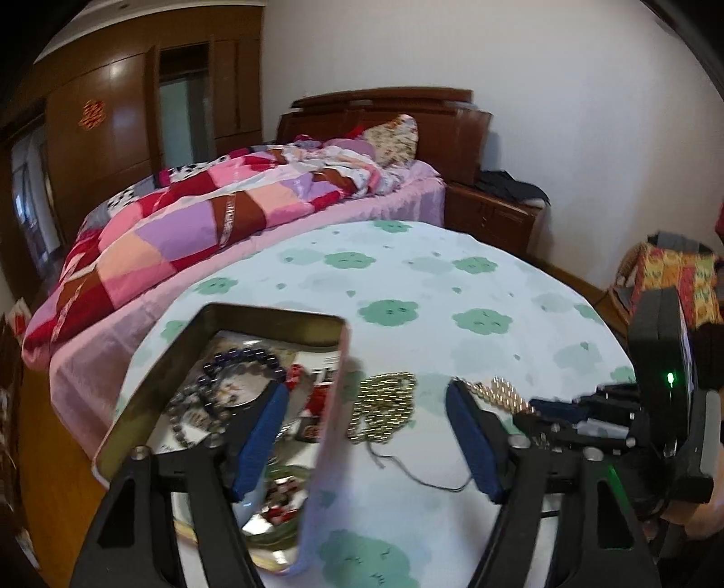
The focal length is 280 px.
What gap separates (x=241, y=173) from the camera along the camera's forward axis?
3.300ft

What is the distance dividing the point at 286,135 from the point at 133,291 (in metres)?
2.376

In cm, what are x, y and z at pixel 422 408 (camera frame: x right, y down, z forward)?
(4.7, 8.0, 21.6)

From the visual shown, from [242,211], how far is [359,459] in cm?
85.2

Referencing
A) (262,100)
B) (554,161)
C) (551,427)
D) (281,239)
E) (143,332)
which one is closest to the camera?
(551,427)

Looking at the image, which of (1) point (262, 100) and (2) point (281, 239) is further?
(1) point (262, 100)

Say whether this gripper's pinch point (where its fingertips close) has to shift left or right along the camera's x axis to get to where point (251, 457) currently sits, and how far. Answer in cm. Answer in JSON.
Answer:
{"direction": "left", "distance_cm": 3.6}

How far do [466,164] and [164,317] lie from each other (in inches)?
63.68

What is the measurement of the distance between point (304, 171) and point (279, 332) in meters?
1.081

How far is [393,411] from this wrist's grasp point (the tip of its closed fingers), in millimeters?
99

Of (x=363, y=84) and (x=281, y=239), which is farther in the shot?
(x=363, y=84)

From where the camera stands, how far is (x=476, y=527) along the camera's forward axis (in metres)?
0.133

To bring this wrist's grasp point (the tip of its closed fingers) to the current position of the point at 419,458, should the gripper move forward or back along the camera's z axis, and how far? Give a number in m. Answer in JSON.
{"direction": "forward", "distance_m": 0.051}

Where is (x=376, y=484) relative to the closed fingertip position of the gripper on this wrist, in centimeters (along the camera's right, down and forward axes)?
(0.8, 8.4, 3.5)

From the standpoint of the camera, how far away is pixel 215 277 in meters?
0.360

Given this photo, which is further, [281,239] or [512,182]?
[512,182]

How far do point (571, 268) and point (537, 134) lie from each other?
2.861 ft

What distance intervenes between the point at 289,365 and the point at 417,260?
0.242m

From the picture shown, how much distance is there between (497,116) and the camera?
126.2cm

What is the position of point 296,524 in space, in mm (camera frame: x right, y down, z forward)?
(-40, 122, 122)

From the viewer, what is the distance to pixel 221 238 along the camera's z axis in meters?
0.745

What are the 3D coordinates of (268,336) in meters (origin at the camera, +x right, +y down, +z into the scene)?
(-0.097, 0.025, 0.266)

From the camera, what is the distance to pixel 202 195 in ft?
2.793

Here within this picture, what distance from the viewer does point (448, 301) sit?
12.82 inches

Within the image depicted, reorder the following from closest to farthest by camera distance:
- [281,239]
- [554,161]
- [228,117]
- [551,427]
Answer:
[551,427] < [281,239] < [554,161] < [228,117]

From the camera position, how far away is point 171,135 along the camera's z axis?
2427 millimetres

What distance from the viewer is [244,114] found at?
2.470m
